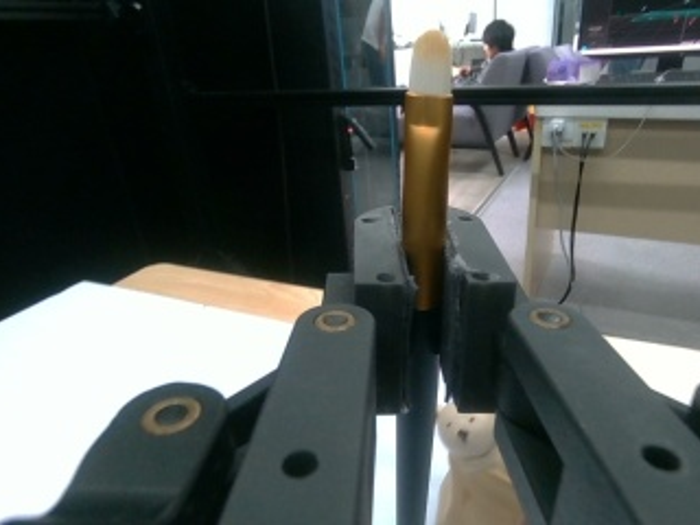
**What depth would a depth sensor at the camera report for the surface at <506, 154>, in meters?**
3.51

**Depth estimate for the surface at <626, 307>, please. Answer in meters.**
1.63

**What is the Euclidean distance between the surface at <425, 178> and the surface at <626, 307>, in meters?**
1.82

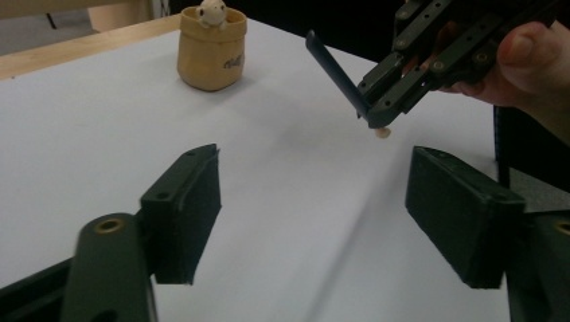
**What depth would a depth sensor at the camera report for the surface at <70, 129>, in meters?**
0.26

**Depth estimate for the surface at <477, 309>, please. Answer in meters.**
0.20

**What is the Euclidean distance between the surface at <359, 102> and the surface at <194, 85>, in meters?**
0.24

